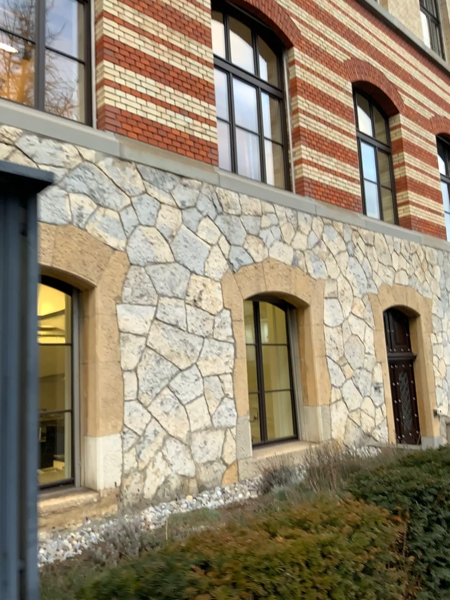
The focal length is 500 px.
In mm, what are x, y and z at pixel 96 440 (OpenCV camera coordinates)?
(-1177, 1354, 4594)

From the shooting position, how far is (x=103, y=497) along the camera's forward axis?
14.6ft

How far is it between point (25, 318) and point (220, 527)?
1033mm

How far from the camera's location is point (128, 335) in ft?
15.8

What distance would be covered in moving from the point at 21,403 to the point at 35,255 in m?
0.40

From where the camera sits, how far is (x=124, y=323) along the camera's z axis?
479cm

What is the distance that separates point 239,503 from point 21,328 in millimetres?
1966

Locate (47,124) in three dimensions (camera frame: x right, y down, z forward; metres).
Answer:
(-1.63, -1.56, 4.61)

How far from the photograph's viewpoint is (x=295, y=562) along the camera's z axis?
1566 millimetres

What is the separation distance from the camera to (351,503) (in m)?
2.06

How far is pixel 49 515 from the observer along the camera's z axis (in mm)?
4191

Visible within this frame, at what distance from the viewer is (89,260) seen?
4.66 meters

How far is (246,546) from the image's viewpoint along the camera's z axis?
1.58m

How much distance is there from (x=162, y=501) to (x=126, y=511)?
1.07 feet

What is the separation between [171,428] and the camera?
4.96 meters

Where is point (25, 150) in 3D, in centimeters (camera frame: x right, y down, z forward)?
(-173, -125, 436)

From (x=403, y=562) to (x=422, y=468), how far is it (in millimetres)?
547
